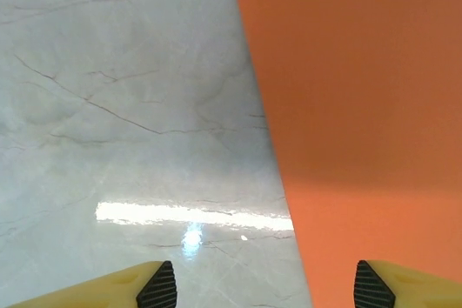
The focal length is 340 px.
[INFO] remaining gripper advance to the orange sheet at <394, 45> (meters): 0.057
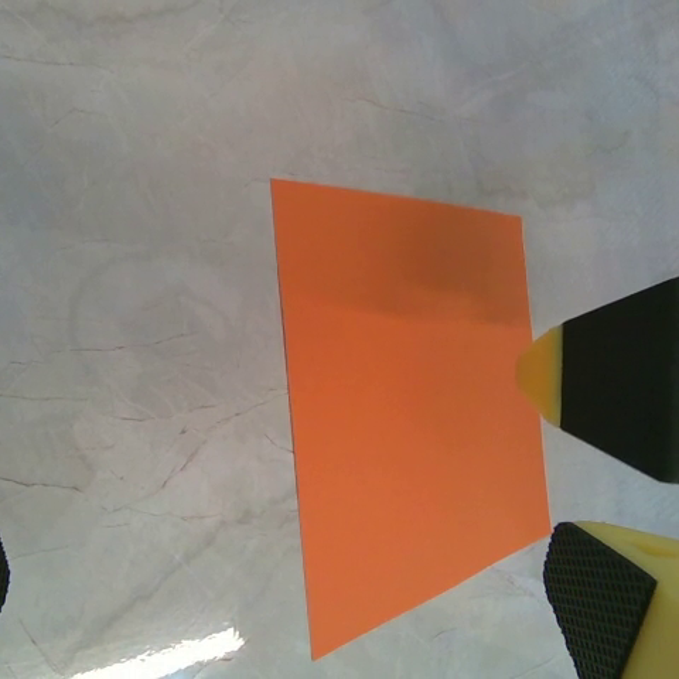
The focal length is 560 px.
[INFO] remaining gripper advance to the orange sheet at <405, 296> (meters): 0.178
